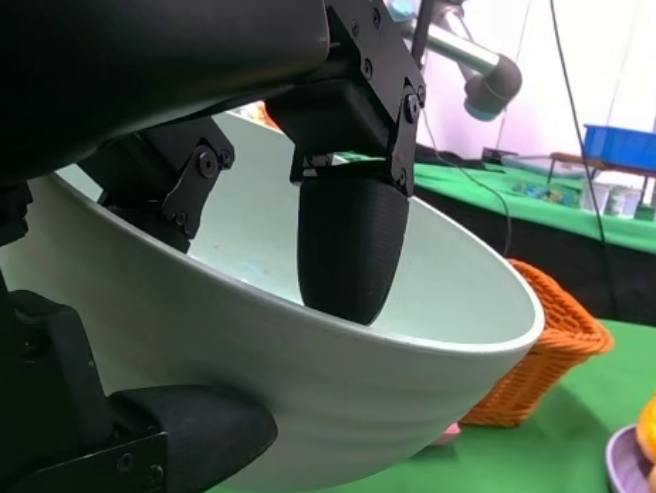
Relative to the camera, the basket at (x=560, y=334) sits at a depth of 366 mm.
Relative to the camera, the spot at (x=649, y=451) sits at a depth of 349 mm.
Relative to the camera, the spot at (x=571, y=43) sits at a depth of 1992 mm.
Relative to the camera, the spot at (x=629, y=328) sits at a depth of 662 mm.
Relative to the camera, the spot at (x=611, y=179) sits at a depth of 1138 mm.
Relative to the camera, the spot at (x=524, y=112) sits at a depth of 2047 mm.
